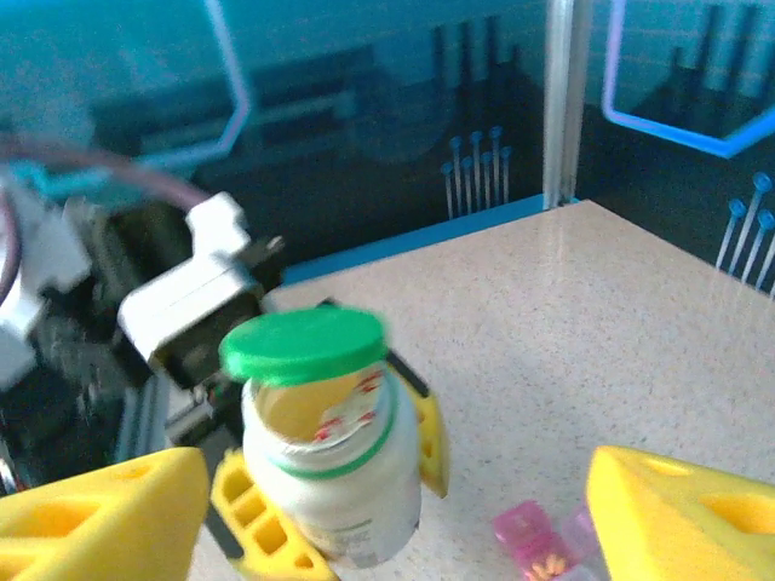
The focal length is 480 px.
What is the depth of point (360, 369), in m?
0.111
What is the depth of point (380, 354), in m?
0.109
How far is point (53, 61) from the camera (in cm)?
55.3
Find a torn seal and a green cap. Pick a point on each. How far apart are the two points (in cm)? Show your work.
Torn seal: pixel (345, 419), depth ≈ 11.5 cm
Green cap: pixel (319, 344), depth ≈ 10.6 cm
Difference in the image plane ≈ 2.0 cm
Depth difference = 11.5 - 10.6 = 0.9 cm
Distance = √(difference in the image plane² + depth difference²) = √(2.0² + 0.9²) = 2.2 cm
